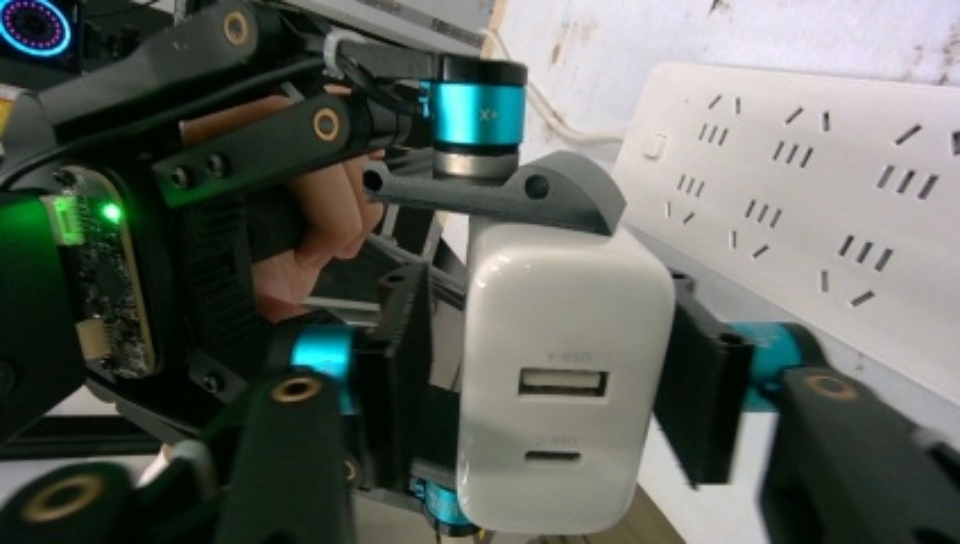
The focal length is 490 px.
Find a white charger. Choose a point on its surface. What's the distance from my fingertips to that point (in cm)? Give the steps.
Where the fingertips would meet: at (518, 300), depth ≈ 11.2 cm
White charger: at (571, 289), depth ≈ 5.1 cm
Forward = object depth − fingertip depth = 5.1 − 11.2 = -6.1 cm
Right of the fingertips ≈ 0.1 cm
Down from the fingertips ≈ -0.5 cm
Distance = √(forward² + right² + down²) = √((-6.1)² + 0.1² + (-0.5)²) = 6.1 cm
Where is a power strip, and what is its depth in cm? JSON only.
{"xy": [789, 171], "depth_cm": 19.3}
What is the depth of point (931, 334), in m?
0.146
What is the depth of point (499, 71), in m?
0.060
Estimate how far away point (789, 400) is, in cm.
7.3
